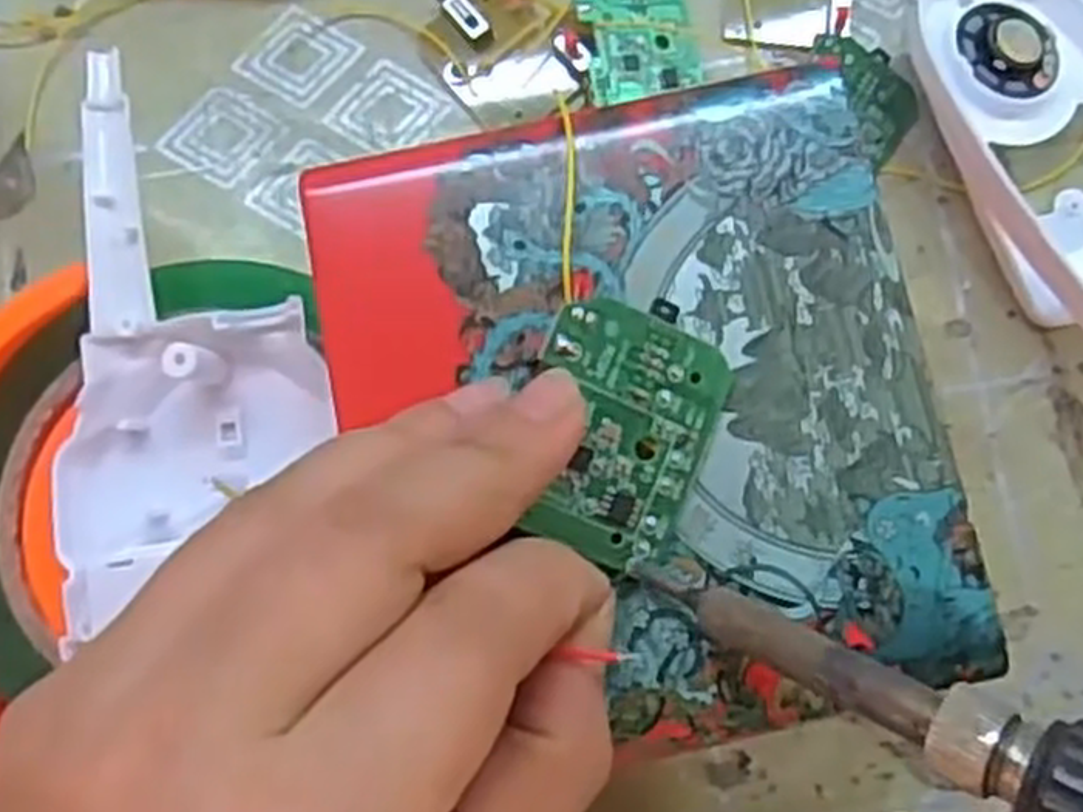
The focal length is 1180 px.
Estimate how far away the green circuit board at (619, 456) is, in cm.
20.4
